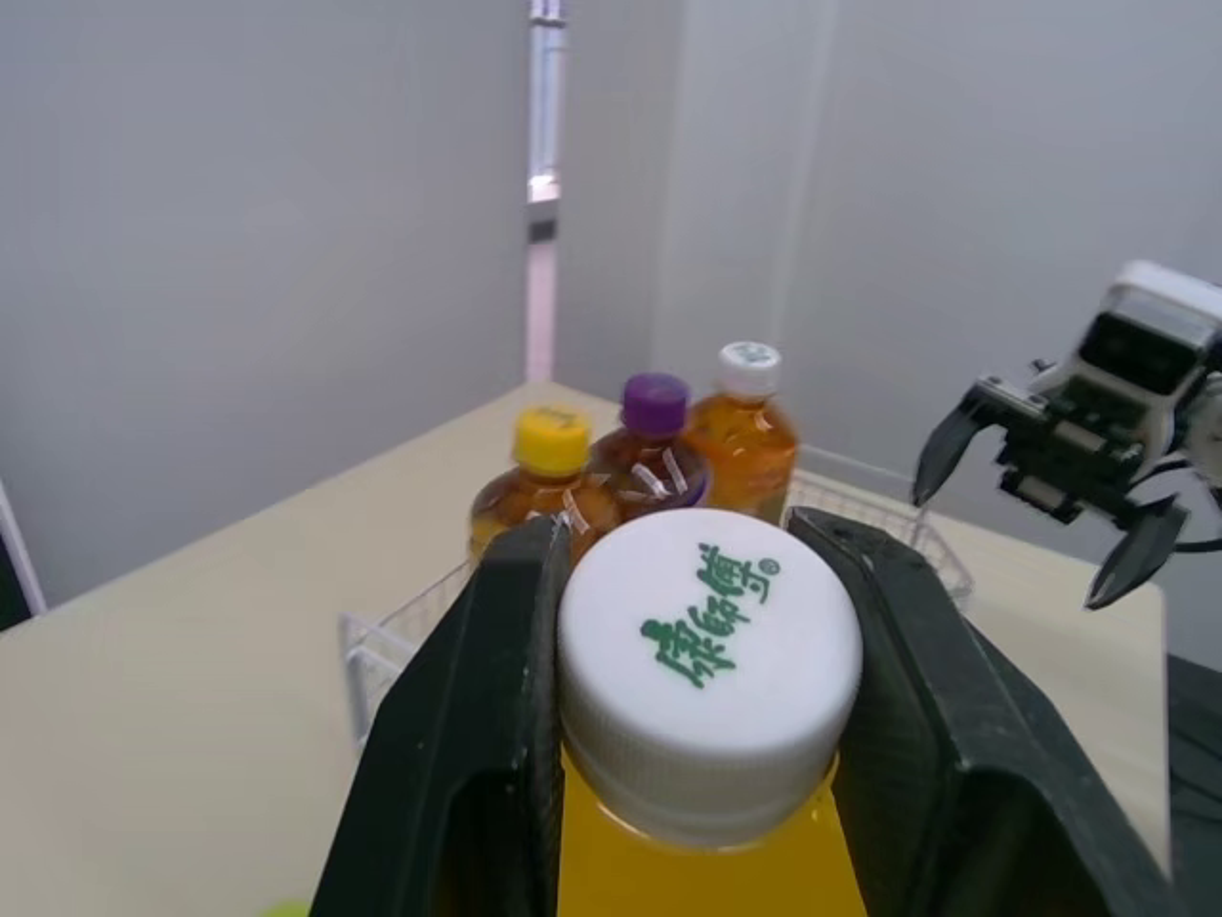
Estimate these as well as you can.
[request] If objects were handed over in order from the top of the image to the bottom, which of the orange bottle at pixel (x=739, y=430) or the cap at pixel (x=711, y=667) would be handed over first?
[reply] the orange bottle
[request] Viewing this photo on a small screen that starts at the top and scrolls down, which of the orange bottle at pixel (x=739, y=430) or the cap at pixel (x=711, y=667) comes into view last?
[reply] the cap
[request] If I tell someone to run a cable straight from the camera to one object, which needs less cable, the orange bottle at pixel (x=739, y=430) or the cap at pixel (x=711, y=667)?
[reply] the cap
